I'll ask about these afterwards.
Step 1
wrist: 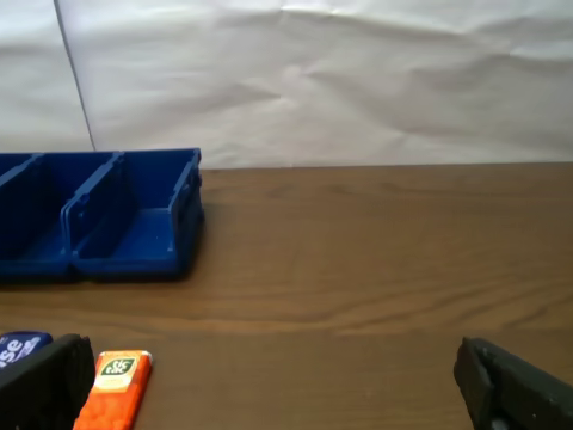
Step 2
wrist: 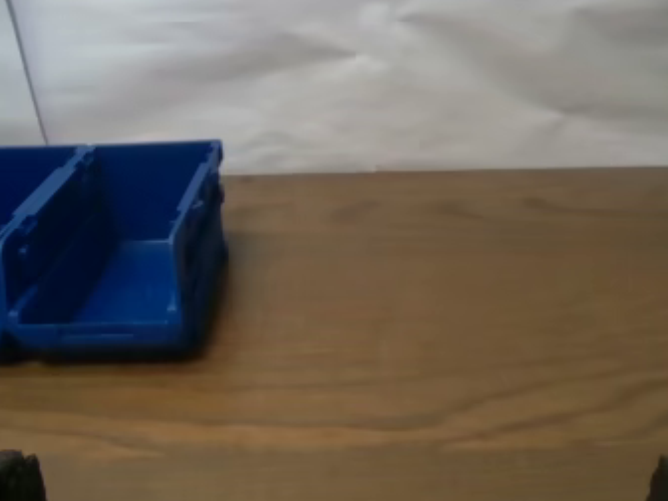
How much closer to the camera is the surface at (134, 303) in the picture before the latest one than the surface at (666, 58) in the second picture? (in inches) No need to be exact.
7 inches
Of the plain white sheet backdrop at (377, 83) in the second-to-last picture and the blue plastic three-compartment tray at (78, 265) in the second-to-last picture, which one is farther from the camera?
The plain white sheet backdrop
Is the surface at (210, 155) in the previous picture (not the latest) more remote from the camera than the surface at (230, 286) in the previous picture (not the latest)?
Yes
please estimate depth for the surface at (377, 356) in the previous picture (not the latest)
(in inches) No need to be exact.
Approx. 12 inches
